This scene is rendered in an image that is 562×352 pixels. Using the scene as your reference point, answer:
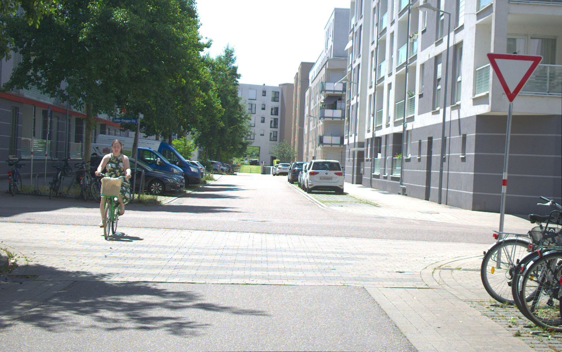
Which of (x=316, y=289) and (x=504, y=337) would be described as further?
(x=316, y=289)

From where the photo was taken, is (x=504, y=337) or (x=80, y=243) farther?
(x=80, y=243)

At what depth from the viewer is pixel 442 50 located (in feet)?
136

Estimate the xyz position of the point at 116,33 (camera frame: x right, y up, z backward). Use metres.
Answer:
(-5.14, 4.37, -31.70)

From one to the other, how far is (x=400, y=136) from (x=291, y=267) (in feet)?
130

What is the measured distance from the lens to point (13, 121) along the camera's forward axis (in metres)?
43.6

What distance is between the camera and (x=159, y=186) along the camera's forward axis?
41363 mm

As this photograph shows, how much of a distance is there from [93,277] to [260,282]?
2118 mm

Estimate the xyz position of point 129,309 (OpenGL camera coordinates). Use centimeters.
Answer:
(-152, -137, -1017)

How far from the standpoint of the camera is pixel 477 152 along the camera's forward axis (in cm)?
3377

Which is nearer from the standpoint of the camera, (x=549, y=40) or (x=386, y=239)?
(x=386, y=239)

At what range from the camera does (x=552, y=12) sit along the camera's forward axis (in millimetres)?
30728

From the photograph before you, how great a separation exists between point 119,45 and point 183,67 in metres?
2.94

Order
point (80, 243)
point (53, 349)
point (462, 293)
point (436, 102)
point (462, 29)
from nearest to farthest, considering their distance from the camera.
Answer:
point (53, 349) < point (462, 293) < point (80, 243) < point (462, 29) < point (436, 102)

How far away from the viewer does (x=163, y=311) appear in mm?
10109

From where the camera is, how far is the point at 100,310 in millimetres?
9990

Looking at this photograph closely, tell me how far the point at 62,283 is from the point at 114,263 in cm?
222

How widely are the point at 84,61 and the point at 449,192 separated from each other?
14.2 metres

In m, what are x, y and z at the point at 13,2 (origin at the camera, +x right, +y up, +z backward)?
(-3.90, 2.47, -14.74)

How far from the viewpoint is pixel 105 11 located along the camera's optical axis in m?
30.6

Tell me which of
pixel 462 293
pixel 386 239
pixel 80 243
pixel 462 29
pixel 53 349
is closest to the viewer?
pixel 53 349

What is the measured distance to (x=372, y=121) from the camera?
71.3 m

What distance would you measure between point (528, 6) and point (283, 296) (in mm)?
21766
